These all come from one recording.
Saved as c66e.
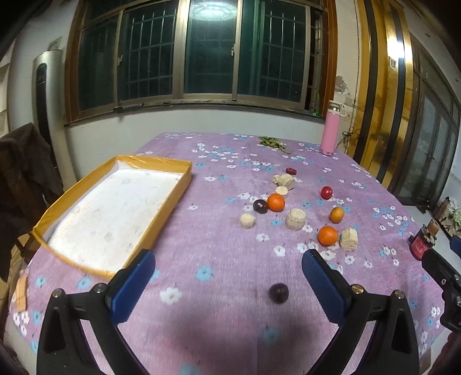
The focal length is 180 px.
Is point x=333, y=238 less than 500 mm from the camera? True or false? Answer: true
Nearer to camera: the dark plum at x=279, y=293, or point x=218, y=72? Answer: dark plum at x=279, y=293
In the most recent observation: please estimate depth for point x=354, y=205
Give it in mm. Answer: 355
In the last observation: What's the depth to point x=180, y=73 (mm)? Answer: 1180
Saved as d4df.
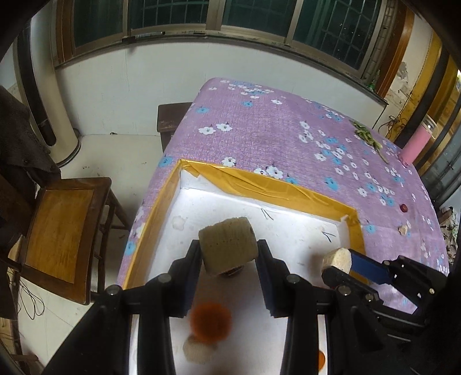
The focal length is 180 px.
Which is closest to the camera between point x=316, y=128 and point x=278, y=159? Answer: point x=278, y=159
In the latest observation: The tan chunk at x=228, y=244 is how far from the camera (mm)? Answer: 94
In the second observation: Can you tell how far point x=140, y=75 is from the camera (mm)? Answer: 887
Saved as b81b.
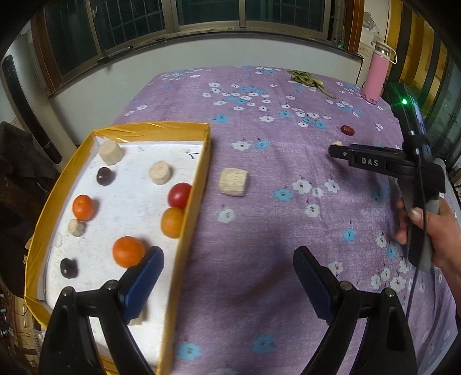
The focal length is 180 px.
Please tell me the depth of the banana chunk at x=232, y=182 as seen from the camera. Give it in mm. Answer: 191
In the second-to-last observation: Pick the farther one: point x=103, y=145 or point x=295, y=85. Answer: point x=103, y=145
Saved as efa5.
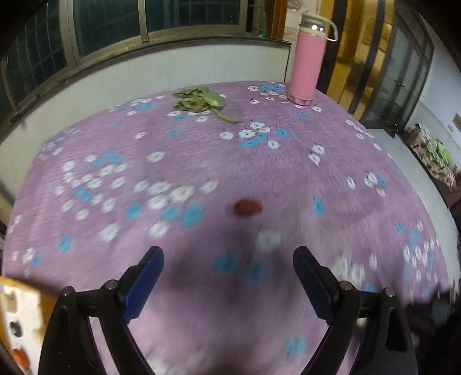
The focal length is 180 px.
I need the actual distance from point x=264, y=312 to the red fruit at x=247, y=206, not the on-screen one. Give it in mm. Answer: 108
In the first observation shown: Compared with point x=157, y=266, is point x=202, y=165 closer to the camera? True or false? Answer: false
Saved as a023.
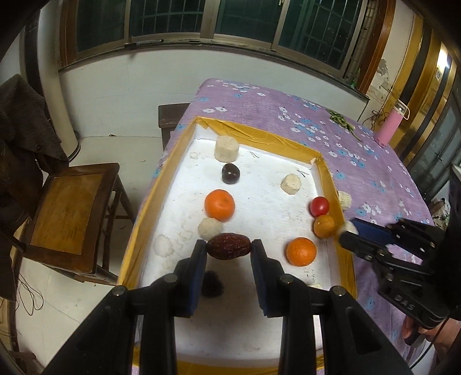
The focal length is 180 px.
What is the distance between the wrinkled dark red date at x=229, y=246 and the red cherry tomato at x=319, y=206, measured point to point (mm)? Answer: 166
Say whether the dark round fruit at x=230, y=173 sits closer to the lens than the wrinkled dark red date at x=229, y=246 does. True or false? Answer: false
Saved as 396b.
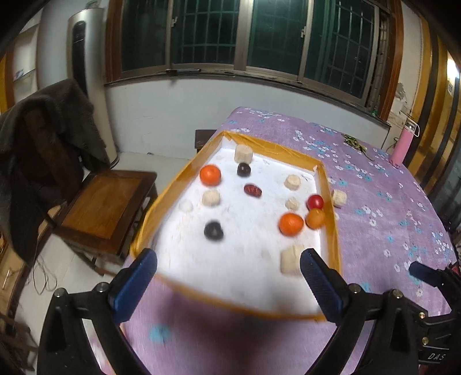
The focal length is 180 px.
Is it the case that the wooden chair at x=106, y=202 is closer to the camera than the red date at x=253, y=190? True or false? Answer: false
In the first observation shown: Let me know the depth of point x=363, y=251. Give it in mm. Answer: 234
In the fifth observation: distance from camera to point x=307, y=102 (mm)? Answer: 547
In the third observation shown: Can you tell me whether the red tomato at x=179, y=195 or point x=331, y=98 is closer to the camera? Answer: red tomato at x=179, y=195
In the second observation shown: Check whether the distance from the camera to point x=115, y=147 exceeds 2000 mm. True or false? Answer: false
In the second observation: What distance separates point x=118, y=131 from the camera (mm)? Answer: 1300
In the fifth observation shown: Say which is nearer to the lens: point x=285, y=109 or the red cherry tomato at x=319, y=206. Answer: red cherry tomato at x=319, y=206
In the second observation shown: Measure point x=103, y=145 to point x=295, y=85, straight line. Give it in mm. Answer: 1586
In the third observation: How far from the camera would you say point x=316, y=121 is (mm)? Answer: 291
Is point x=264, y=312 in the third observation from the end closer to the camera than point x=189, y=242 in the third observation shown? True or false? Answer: true
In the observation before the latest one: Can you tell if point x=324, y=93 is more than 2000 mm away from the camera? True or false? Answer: false
